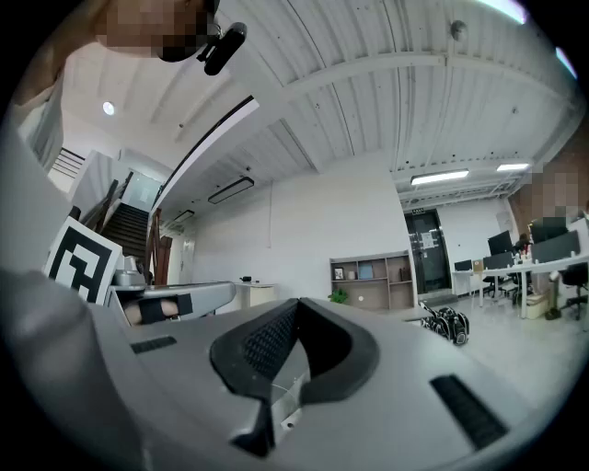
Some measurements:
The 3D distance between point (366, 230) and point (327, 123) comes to 1.43 meters.
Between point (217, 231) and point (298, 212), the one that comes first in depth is point (298, 212).
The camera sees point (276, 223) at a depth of 2.26 meters.
